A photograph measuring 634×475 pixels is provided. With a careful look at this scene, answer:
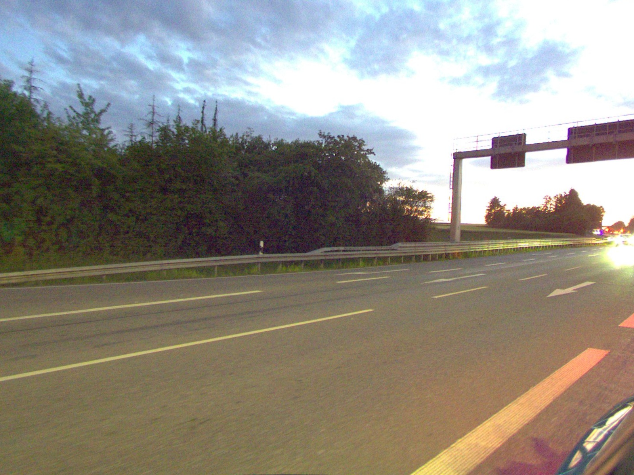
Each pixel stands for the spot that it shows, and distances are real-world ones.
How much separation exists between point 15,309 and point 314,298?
6154 mm

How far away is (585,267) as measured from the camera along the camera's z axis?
19336mm

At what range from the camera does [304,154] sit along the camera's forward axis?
2355 cm

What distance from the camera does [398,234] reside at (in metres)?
29.5

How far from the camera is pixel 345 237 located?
25272 millimetres

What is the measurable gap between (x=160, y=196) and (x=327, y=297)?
11275 millimetres

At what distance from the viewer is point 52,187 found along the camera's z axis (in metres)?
15.1

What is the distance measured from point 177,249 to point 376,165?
17.2 m

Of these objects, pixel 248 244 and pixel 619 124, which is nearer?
pixel 248 244

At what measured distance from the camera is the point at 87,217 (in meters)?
15.5

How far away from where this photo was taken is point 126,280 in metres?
12.6

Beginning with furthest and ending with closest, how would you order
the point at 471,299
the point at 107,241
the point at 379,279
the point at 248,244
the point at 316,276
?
the point at 248,244 > the point at 107,241 > the point at 316,276 > the point at 379,279 > the point at 471,299

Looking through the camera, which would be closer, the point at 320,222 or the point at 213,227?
the point at 213,227

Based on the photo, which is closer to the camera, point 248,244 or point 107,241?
point 107,241

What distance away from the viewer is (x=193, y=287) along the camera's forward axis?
1078 centimetres

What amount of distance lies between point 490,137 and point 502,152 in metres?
1.36

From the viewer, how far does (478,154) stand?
29816mm

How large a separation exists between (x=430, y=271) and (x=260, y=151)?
535 inches

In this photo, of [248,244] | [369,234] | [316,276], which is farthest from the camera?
[369,234]

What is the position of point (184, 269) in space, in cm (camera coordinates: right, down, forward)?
(-565, 131, 1646)

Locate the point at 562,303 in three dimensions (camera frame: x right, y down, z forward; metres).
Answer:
(5.34, 1.38, 9.02)

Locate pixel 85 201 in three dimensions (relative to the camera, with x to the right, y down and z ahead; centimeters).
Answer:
(-1036, -156, 1690)

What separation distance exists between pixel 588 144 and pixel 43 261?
30346mm
